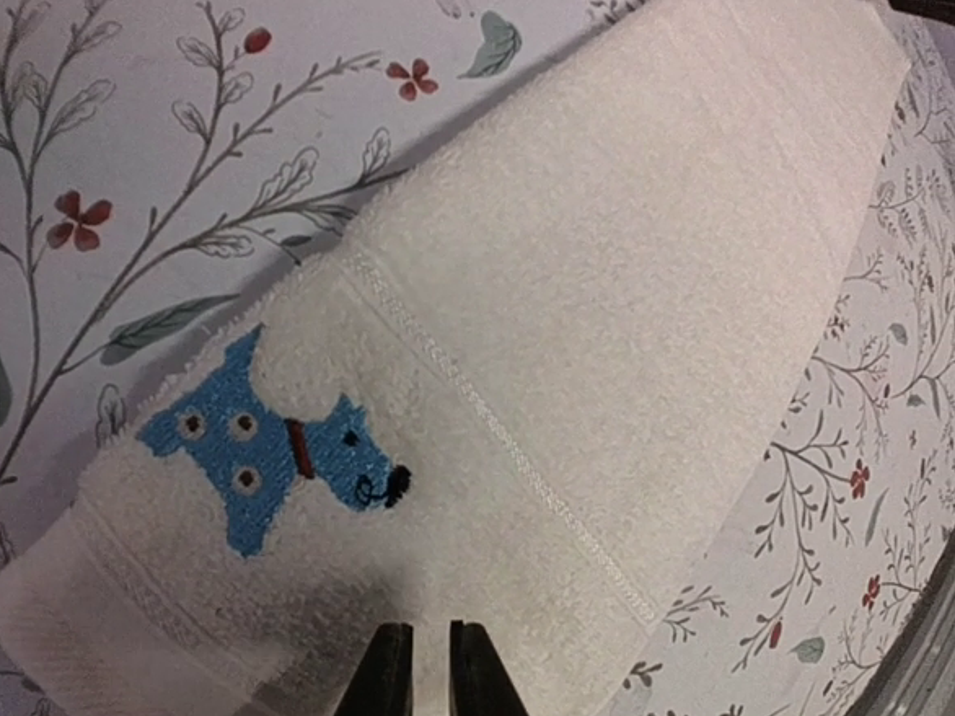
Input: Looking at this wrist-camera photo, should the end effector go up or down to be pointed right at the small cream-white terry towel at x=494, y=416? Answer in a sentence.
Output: Seen from the hand camera, aiming at the small cream-white terry towel at x=494, y=416 calls for a shift up.
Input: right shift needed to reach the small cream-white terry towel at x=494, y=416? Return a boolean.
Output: True
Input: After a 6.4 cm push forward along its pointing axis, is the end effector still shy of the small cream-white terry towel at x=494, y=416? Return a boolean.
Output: False
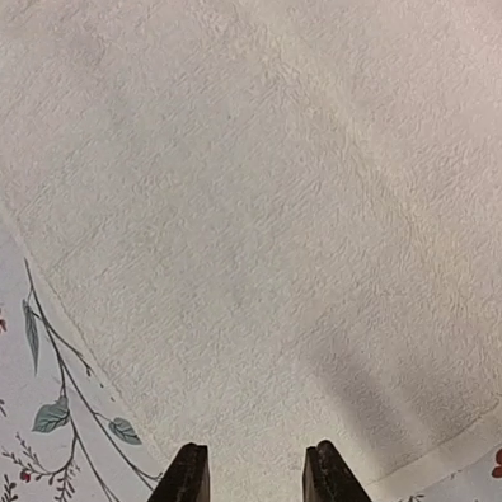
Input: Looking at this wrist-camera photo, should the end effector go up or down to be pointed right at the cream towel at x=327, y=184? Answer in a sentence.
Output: Seen from the hand camera, aiming at the cream towel at x=327, y=184 calls for a shift up.
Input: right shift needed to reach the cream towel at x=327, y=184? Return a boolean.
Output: True
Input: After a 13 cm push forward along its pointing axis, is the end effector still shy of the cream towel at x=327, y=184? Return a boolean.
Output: False
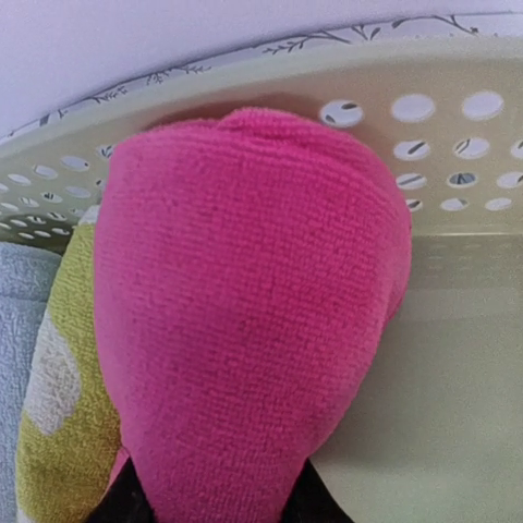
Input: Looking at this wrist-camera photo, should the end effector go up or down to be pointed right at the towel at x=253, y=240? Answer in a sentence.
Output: Seen from the hand camera, aiming at the towel at x=253, y=240 calls for a shift up.
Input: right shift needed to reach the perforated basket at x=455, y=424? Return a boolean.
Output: True
